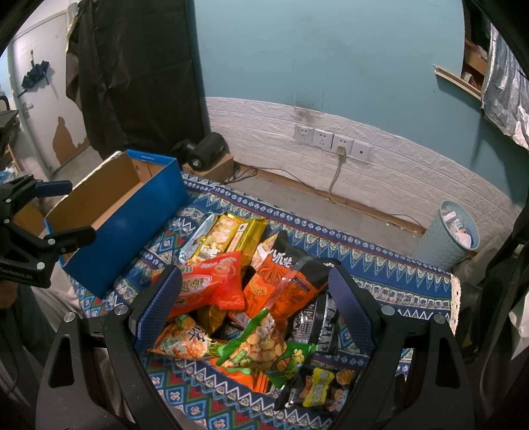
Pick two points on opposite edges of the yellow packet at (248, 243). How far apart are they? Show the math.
Physical span ≈ 4.2 cm
Edges: (234, 237), (257, 247)
Apparent span = sqrt((257 - 234)^2 + (247 - 237)^2) = 25 px
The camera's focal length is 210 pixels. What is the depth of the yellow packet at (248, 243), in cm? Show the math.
Depth = focal length * physical span / apparent span = 210 * 4.2 / 25 = 35.3 cm
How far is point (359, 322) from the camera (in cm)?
6.9
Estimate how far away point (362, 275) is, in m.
0.310
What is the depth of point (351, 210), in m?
0.906
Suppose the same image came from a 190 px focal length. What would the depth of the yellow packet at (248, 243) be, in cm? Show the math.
Depth = focal length * physical span / apparent span = 190 * 4.2 / 25 = 31.9 cm
